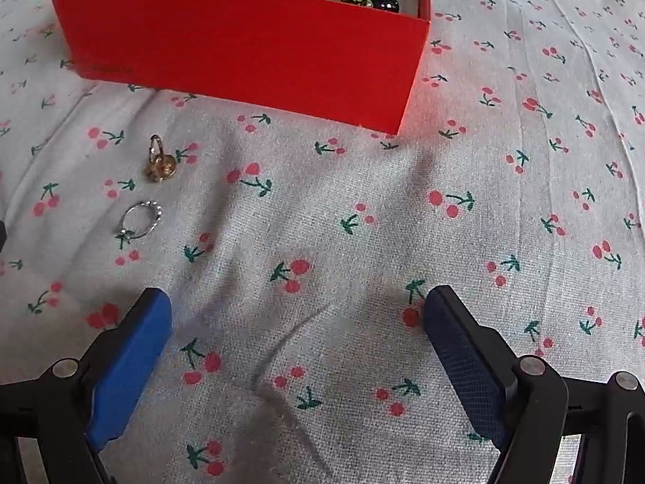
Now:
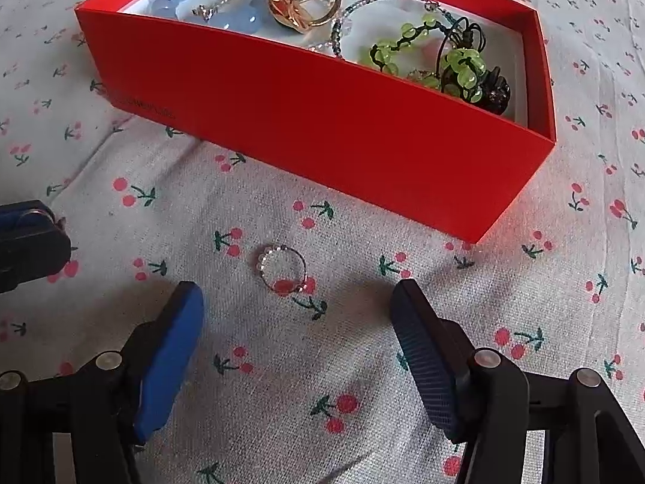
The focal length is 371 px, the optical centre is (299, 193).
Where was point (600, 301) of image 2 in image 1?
[524, 172]
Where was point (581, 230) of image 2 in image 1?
[493, 119]
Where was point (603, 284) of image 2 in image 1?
[524, 158]
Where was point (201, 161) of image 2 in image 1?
[160, 104]
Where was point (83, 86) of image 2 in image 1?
[54, 65]
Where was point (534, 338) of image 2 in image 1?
[465, 200]
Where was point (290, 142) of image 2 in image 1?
[230, 70]
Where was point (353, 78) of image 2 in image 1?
[269, 3]
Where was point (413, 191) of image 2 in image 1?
[332, 91]
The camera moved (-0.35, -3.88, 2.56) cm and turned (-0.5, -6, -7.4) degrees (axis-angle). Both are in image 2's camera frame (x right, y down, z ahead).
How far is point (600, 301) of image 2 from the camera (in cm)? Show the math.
Match in image 1: (524, 172)
Lens distortion: too large to triangulate
Depth by eye ≈ 10.4 cm
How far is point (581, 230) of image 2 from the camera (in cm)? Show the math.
Match in image 1: (493, 119)
Lens distortion: too large to triangulate
Depth by eye ≈ 12.0 cm
